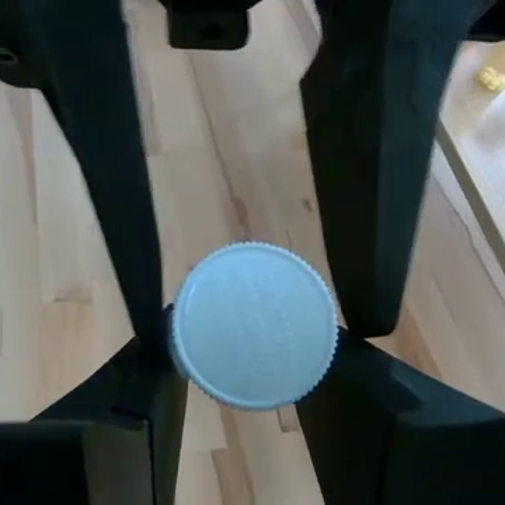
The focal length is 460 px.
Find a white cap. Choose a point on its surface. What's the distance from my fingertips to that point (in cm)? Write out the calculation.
Where the fingertips would meet: at (248, 326), depth ~ 10.9 cm
White cap: at (251, 323), depth ~ 6.9 cm
Ahead = object depth - fingertip depth = 6.9 - 10.9 = -4.0 cm
Right of the fingertips ~ -0.3 cm
Down from the fingertips ~ -0.7 cm
Distance = sqrt(ahead**2 + right**2 + down**2) = sqrt((-4.0)**2 + (-0.3)**2 + (-0.7)**2) = 4.1 cm
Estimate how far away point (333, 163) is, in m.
0.098
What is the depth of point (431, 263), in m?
0.424
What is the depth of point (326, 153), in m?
0.103
